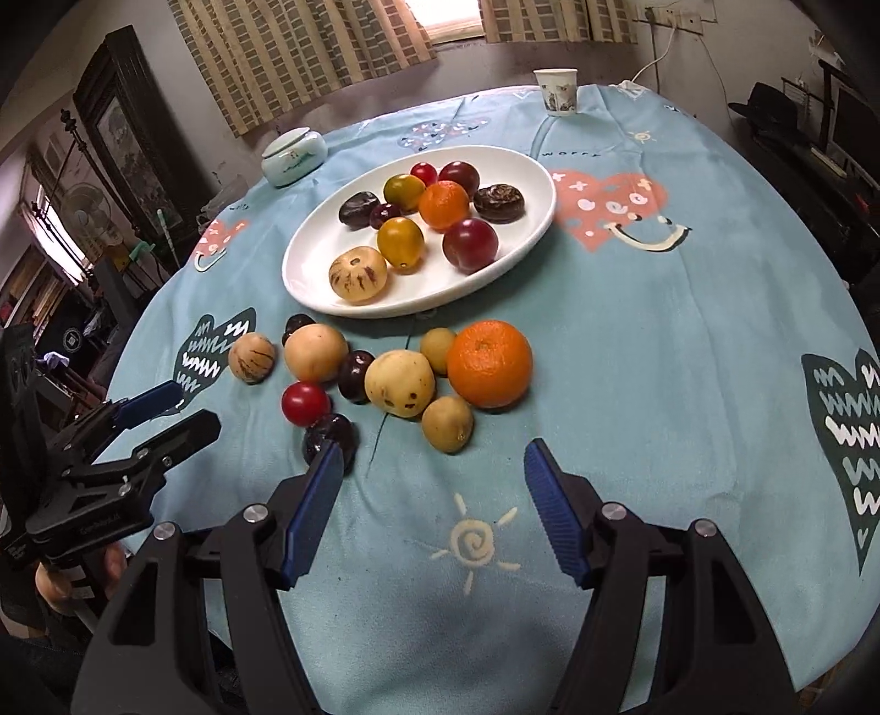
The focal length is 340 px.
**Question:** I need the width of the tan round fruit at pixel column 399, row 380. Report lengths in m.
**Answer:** Best guess: 0.039 m.

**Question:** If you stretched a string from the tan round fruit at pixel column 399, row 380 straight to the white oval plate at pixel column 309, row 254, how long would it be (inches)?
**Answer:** Looks like 8.2 in.

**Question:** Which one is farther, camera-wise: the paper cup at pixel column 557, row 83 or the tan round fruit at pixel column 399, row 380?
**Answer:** The paper cup, I'd say.

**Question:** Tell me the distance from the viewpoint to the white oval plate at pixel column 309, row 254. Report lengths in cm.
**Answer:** Roughly 31.4 cm from the viewpoint.

